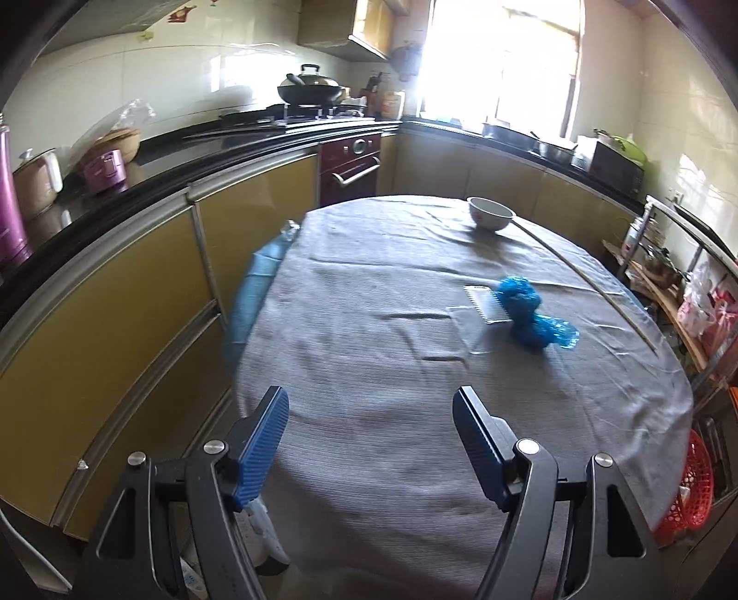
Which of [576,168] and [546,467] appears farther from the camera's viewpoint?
[576,168]

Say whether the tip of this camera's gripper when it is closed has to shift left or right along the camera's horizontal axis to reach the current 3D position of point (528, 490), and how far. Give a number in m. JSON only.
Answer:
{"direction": "right", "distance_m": 0.041}

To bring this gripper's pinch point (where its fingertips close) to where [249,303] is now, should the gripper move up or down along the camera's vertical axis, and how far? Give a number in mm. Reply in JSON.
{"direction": "up", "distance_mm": 53}

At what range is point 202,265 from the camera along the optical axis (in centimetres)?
42.5

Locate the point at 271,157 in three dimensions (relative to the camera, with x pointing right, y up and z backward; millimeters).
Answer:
(-204, 335, -503)

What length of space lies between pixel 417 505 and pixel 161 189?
1.556 feet

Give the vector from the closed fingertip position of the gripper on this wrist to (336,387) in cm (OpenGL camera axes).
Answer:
(-3.2, -3.4, -14.1)

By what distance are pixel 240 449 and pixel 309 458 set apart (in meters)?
0.161

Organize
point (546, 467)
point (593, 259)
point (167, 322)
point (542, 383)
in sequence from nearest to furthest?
point (546, 467), point (542, 383), point (167, 322), point (593, 259)

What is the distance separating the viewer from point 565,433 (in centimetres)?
23.9

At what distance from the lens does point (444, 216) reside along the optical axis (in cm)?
63.9

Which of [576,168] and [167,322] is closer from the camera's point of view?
[167,322]

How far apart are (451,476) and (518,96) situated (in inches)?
93.81

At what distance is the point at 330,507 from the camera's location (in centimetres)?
18.3

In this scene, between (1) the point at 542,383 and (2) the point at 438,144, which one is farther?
(2) the point at 438,144

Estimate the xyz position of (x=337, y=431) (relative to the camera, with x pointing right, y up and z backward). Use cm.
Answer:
(-2.7, -10.2, -23.7)

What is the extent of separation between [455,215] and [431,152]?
1.012 metres

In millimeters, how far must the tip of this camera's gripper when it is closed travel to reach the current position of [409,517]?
136

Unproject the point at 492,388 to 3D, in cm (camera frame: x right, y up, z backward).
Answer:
(13.7, -7.8, -28.4)

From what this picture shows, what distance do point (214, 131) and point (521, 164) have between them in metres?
1.496

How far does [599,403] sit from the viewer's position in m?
0.267

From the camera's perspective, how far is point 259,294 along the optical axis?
36.0cm

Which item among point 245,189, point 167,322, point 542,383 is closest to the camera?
point 542,383

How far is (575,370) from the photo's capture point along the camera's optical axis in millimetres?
307

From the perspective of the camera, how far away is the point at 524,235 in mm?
632

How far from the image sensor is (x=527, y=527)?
0.043 meters

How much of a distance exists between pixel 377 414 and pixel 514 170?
160.4 centimetres
